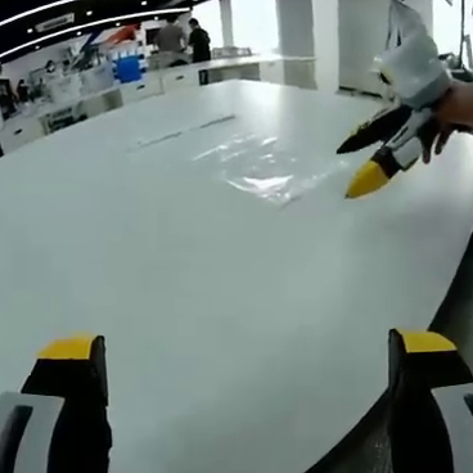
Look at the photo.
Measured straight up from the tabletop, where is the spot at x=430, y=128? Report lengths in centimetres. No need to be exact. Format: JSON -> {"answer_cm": 11}
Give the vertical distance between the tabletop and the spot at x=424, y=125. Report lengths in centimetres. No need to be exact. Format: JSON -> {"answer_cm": 11}
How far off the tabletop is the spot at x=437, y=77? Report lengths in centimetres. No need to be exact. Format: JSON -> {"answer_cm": 16}
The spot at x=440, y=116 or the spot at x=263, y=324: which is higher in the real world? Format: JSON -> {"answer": "spot at x=440, y=116"}
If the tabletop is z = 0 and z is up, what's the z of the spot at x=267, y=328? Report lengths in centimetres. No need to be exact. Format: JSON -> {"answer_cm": 0}
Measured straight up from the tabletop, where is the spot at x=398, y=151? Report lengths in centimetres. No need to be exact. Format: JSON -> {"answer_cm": 8}
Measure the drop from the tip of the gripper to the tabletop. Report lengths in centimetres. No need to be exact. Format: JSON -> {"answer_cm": 7}
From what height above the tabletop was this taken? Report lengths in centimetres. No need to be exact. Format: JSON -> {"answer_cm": 18}
